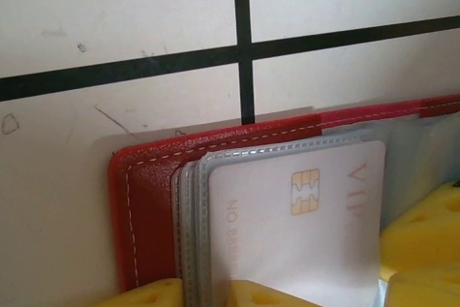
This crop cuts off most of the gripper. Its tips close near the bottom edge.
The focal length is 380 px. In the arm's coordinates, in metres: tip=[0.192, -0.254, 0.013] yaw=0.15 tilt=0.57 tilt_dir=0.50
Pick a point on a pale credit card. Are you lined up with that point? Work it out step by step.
Pale credit card: pixel (298, 232)
Spot straight below the gripper: (205, 296)
Offset right in the image ≈ 0.026 m
Offset up in the image ≈ 0.012 m
Image right, in the arm's axes = (cos(yaw), sin(yaw)) = (cos(0.15), sin(0.15)) = (0.989, 0.149)
Image up, in the arm's axes = (-sin(yaw), cos(yaw)) = (-0.149, 0.989)
Move = offset right · image right + offset up · image up = 0.026 · (0.989, 0.149) + 0.012 · (-0.149, 0.989) = (0.024, 0.016) m
New position = tip + move = (0.192, -0.254) + (0.024, 0.016) = (0.216, -0.238) m
Distance to move = √(0.024² + 0.016²) = 0.029 m
Lined up (within 0.02 m)? 0.029 ≥ 0.02, so no
